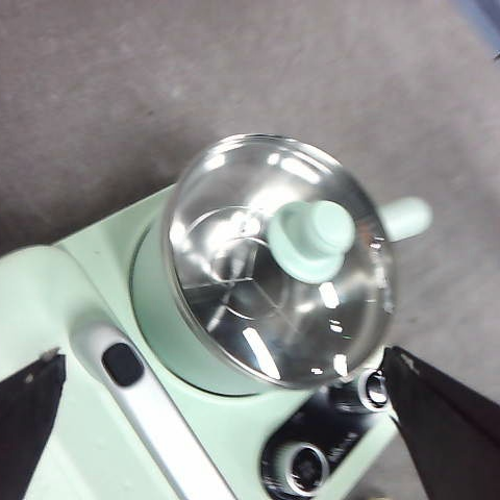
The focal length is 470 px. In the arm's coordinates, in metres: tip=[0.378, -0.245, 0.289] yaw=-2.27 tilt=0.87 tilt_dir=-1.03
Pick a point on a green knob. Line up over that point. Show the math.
Green knob: pixel (310, 240)
Where the gripper would land: (134, 419)
Gap right in the picture ≈ 0.074 m
Gap up in the picture ≈ 0.084 m
Picture right, in the arm's axes = (cos(yaw), sin(yaw)) = (cos(-2.27), sin(-2.27)) = (-0.644, -0.765)
Picture up, in the arm's axes = (-sin(yaw), cos(yaw)) = (0.765, -0.644)
Move = gap right * picture right + gap up * picture up = 0.074 * (-0.644, -0.765) + 0.084 * (0.765, -0.644) = (0.017, -0.111) m
Goal = tip + move = (0.378, -0.245) + (0.017, -0.111) = (0.395, -0.356) m
Distance to move = sqrt(0.017^2 + (-0.111)^2) = 0.112 m
Lined up to begin with (within 0.02 m)? 0.112 >= 0.02, so no
